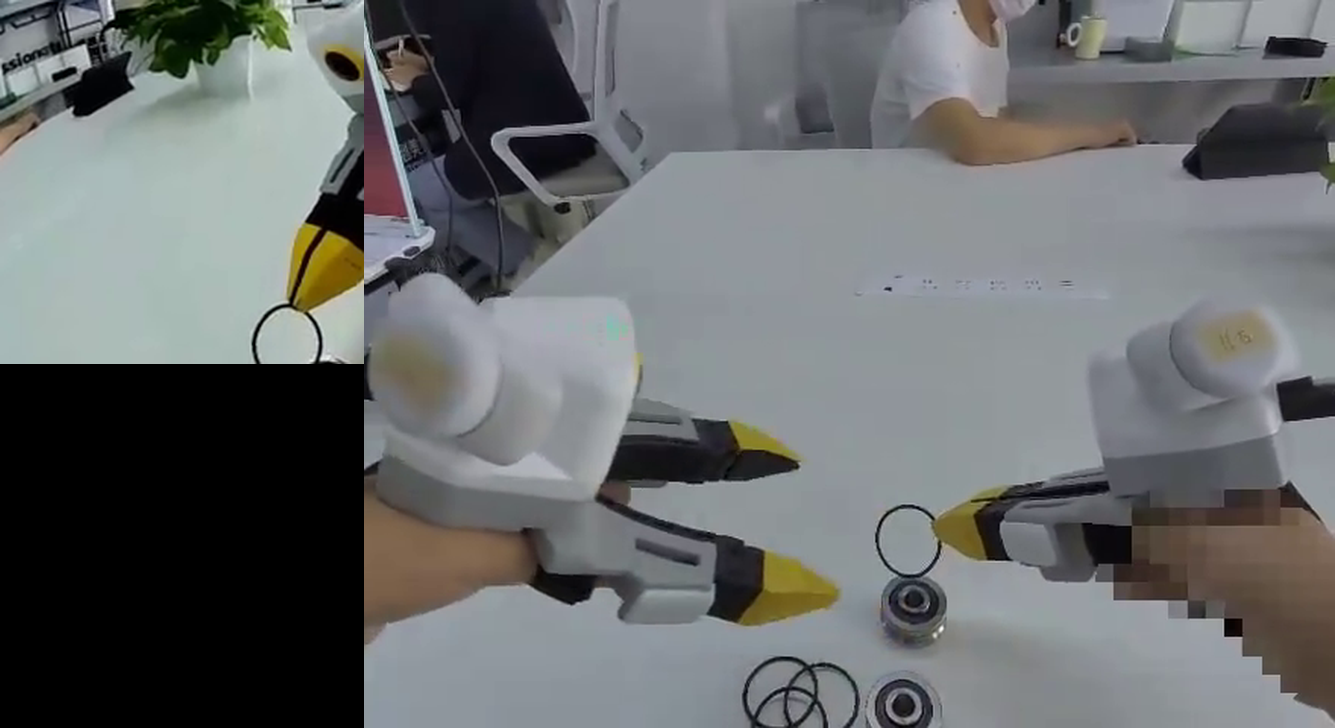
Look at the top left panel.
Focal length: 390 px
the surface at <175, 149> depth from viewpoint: 647 mm
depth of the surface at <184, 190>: 513 mm
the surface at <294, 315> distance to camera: 281 mm
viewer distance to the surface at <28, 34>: 2665 mm
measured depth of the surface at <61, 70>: 2422 mm
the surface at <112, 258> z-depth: 424 mm
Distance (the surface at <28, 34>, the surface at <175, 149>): 2580 mm
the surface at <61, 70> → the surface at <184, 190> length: 2205 mm
